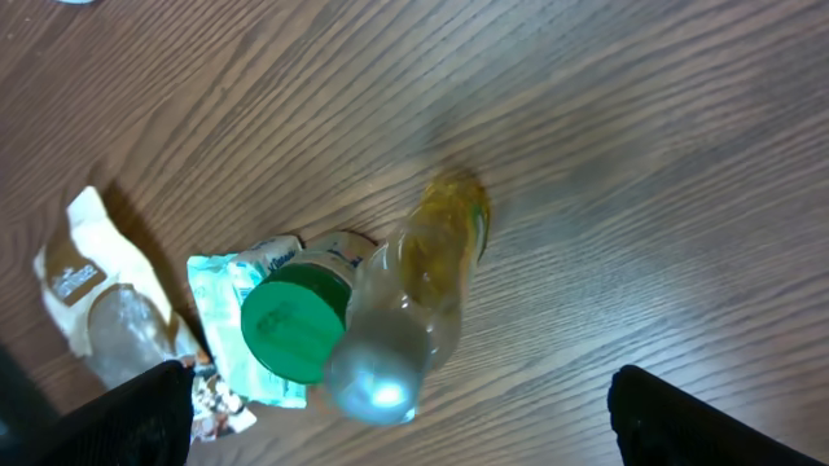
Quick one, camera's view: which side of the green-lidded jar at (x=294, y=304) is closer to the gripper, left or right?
right

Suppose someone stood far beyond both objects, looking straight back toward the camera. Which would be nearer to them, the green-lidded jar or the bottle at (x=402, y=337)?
the green-lidded jar

